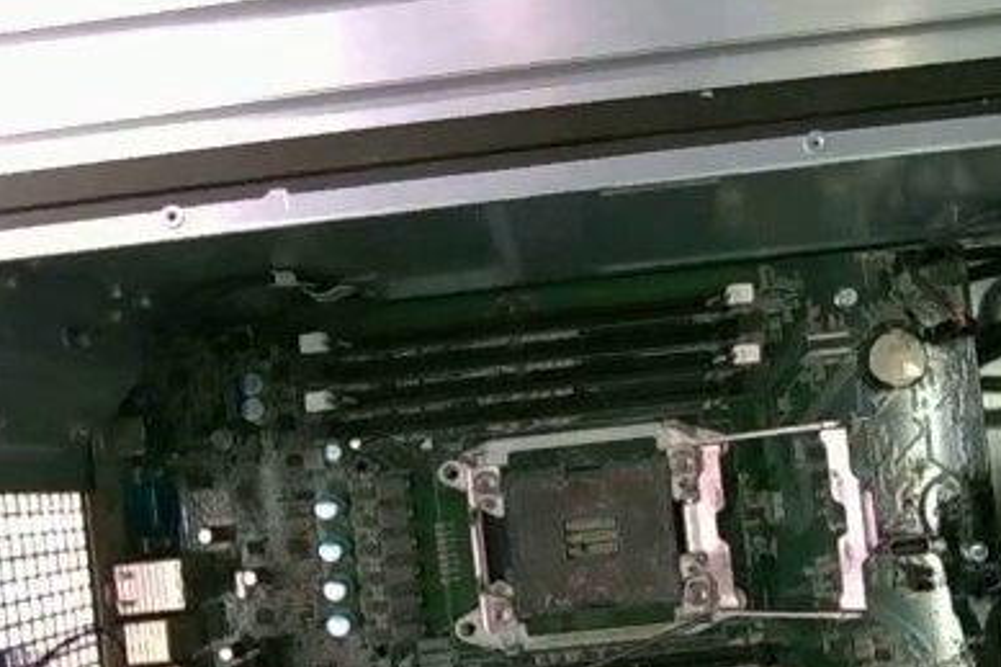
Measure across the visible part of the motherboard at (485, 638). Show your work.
True span: about 27.1 cm
Edges: (179, 659), (951, 608)
Span in pixels = sqrt((951 - 179)^2 + (659 - 608)^2) = 774 px
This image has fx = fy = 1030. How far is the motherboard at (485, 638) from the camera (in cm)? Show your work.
Depth = focal length * true span / span in pixels = 1030 * 27.1 / 774 = 36.1 cm
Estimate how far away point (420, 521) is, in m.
0.364
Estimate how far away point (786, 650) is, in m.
0.360
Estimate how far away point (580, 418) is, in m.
0.362
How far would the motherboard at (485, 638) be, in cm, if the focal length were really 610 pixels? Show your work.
Depth = focal length * true span / span in pixels = 610 * 27.1 / 774 = 21.4 cm
